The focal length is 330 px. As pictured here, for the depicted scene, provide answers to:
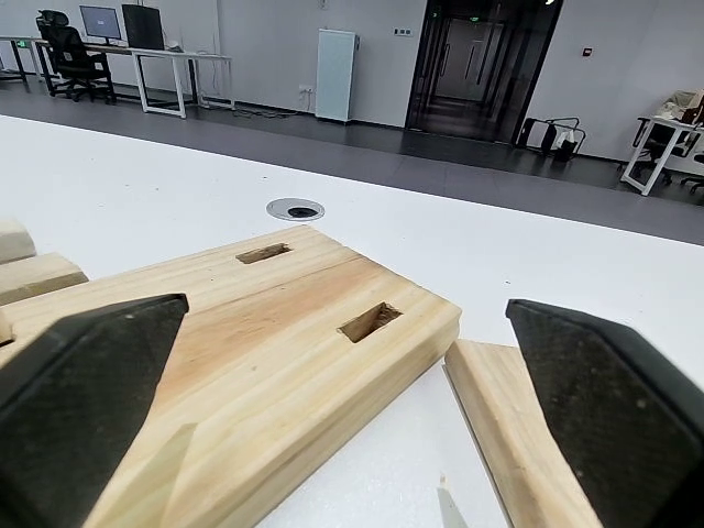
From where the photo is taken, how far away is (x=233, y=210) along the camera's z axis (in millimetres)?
310

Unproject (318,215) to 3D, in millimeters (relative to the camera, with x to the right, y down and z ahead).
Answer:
(-31, -66, 321)

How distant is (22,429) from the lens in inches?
1.86

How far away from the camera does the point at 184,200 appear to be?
0.317 metres

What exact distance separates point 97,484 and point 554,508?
124mm

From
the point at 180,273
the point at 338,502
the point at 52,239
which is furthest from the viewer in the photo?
the point at 52,239

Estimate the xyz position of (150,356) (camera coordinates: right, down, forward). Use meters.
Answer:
(-0.048, 0.018, 0.081)

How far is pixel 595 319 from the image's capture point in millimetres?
70

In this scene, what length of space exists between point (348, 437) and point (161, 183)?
0.335m

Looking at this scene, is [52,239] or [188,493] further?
[52,239]

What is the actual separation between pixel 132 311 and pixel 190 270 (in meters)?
0.110

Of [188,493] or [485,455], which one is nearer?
[188,493]

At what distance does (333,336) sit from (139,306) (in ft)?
0.272

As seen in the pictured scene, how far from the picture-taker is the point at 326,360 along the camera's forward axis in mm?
135

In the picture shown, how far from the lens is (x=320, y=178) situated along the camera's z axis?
0.410 m

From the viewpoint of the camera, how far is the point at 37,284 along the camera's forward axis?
164mm

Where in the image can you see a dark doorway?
[473, 56]

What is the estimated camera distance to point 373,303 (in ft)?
0.559
